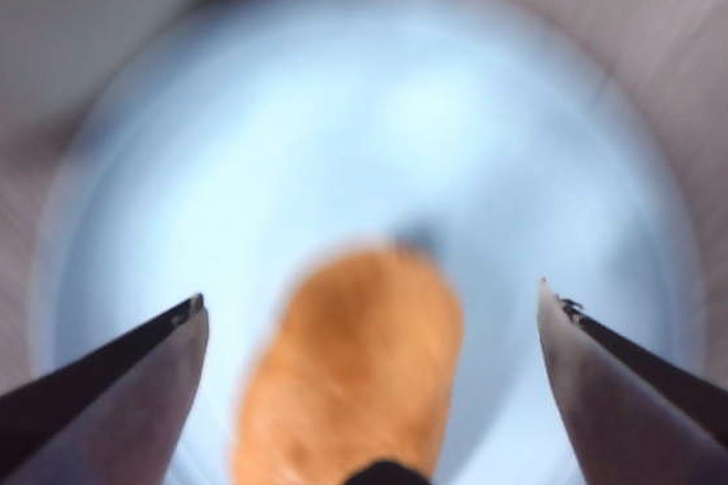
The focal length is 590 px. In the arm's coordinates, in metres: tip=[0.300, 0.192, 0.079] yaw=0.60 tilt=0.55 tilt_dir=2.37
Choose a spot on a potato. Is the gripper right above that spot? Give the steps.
Potato: pixel (353, 382)
Where the gripper would land: (383, 308)
Error right in the image ≈ -0.008 m
Error up in the image ≈ -0.019 m
Image right, in the arm's axes = (cos(yaw), sin(yaw)) = (cos(0.60), sin(0.60)) = (0.825, 0.565)
Image up, in the arm's axes = (-sin(yaw), cos(yaw)) = (-0.565, 0.825)
Move = error right × image right + error up × image up = -0.008 × (0.825, 0.565) + (-0.019) × (-0.565, 0.825) = (0.004, -0.020) m
New position = tip + move = (0.300, 0.192) + (0.004, -0.020) = (0.304, 0.172) m
Distance to move = √(0.004² + (-0.020)²) = 0.02040 m
Lined up (within 0.02 m)? 0.02040 ≥ 0.02, so no
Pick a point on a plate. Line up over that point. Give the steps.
Plate: pixel (378, 133)
Where the gripper would land: (383, 308)
Error right in the image ≈ -0.008 m
Error up in the image ≈ 0.061 m
Image right, in the arm's axes = (cos(yaw), sin(yaw)) = (cos(0.60), sin(0.60)) = (0.825, 0.565)
Image up, in the arm's axes = (-sin(yaw), cos(yaw)) = (-0.565, 0.825)
Move = error right × image right + error up × image up = -0.008 × (0.825, 0.565) + 0.061 × (-0.565, 0.825) = (-0.041, 0.046) m
New position = tip + move = (0.300, 0.192) + (-0.041, 0.046) = (0.259, 0.238) m
Distance to move = √((-0.041)² + 0.046²) = 0.062 m
Lined up already (within 0.02 m)? 0.062 ≥ 0.02, so no
